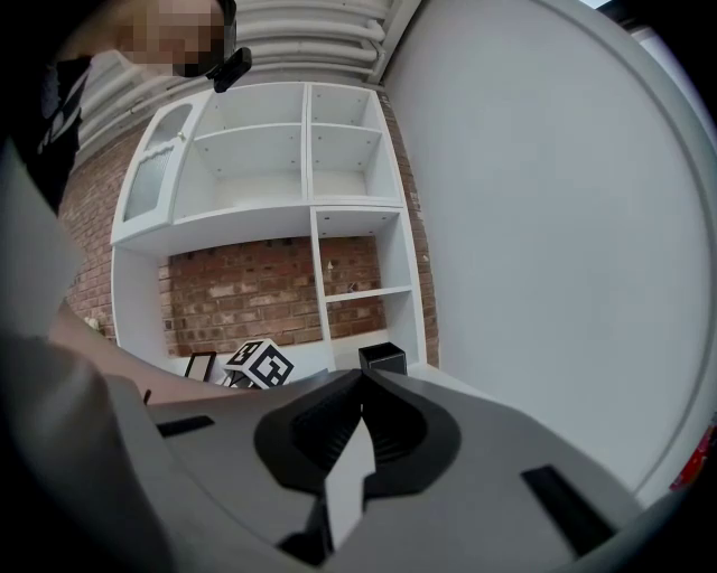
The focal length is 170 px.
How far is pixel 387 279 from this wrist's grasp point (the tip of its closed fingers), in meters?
0.549

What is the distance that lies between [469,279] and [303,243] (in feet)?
2.373

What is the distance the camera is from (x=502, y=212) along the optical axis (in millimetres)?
454

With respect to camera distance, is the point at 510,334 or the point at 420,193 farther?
the point at 420,193

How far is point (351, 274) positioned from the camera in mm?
753

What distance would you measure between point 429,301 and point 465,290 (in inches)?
8.50

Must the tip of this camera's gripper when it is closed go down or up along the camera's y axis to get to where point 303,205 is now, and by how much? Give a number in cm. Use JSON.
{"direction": "up", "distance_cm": 27.1}

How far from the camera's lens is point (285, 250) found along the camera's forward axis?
675 millimetres

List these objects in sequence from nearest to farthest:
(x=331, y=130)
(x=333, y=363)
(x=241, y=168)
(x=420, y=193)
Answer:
(x=333, y=363)
(x=331, y=130)
(x=241, y=168)
(x=420, y=193)

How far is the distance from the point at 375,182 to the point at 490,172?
1.432ft

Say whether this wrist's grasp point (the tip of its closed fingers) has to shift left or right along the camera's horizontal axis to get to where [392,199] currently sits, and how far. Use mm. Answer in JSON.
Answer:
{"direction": "right", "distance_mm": 104}

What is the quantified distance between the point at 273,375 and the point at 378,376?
179 mm

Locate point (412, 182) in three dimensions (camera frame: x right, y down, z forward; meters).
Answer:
(0.298, -0.607, 0.873)

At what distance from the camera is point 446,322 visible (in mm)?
793

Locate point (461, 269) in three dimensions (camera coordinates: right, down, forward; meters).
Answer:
(0.434, -0.079, 0.676)

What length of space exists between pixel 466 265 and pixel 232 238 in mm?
920

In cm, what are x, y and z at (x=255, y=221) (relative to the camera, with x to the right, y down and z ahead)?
(-31.1, -19.6, 43.5)

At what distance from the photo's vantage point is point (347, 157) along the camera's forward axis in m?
0.608

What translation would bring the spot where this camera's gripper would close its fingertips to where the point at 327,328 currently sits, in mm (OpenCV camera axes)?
(-78, 51, 309)

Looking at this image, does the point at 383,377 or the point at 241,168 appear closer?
the point at 383,377

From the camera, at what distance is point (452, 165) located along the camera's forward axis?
1.979 ft

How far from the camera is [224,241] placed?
1.680 ft

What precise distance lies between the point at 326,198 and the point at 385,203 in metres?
0.179

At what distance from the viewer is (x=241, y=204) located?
56.9 cm

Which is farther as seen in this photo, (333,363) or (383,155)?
(383,155)

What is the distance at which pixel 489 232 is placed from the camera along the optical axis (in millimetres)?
520

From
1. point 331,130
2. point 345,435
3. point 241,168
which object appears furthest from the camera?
point 241,168
